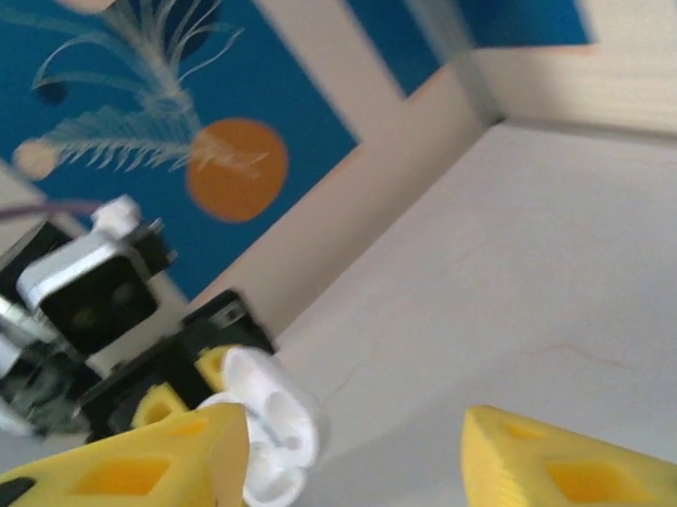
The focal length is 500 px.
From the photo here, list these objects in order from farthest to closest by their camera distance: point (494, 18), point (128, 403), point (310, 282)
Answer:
point (310, 282) > point (494, 18) > point (128, 403)

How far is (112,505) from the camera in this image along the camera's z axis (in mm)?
59

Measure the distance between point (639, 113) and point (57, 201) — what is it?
2.649 feet

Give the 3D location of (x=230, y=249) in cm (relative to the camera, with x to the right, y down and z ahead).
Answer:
(-17.8, -0.7, 81.7)

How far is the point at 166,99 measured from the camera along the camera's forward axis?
0.705 metres

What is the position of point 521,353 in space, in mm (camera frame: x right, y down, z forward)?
(201, 110, 537)

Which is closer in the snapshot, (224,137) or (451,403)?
(451,403)

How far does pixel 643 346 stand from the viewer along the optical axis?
463 mm

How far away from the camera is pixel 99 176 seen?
2.308 feet

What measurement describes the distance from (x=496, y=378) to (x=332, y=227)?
1.419 feet

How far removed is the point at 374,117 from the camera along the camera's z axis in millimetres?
844

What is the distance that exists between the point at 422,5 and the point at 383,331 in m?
0.532

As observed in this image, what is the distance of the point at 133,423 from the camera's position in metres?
0.203

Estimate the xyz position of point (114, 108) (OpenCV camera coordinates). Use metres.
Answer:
(-0.309, -0.201, 0.683)

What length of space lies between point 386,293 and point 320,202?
210 millimetres

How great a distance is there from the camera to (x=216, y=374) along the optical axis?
0.713ft

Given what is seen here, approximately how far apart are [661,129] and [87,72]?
0.766 meters

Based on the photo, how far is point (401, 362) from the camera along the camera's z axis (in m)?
0.633

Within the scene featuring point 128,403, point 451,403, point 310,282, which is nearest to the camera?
point 128,403

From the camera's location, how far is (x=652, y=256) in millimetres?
521

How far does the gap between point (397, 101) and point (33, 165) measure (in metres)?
0.565

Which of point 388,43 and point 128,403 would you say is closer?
point 128,403

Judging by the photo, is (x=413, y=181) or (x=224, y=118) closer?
(x=224, y=118)
